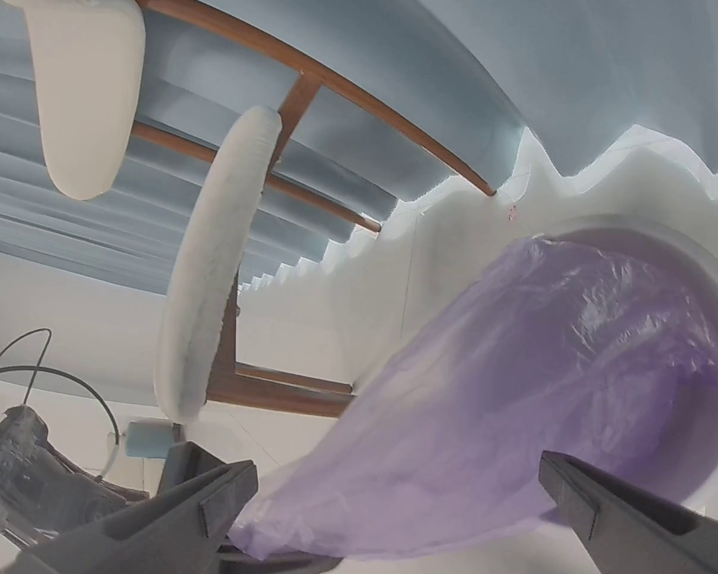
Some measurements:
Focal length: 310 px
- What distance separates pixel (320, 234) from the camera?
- around 84 cm
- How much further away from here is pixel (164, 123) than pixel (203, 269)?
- around 26 cm
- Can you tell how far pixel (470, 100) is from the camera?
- around 38 cm
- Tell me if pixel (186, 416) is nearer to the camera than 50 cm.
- yes
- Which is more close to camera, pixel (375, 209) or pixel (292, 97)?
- pixel (292, 97)
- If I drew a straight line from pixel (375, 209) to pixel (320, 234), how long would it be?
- around 19 cm
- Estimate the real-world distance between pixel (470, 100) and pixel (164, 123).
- around 52 cm
